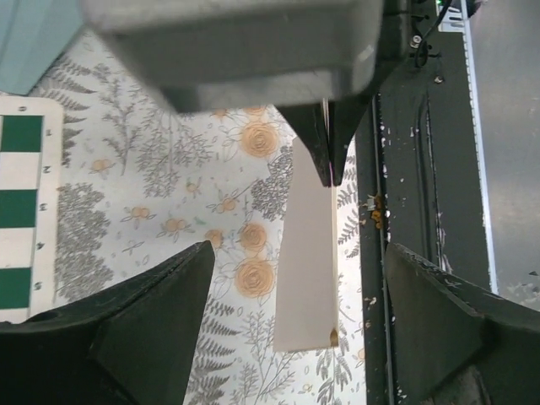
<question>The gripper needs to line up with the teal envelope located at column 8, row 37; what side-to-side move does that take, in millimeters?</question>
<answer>Left 295 millimeters.</answer>
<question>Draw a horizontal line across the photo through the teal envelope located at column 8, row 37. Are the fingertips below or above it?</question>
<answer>Below.</answer>
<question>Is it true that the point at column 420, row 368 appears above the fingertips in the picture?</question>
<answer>No.</answer>
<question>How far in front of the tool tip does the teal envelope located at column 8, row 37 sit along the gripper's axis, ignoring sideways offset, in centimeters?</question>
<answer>Approximately 28 centimeters.</answer>
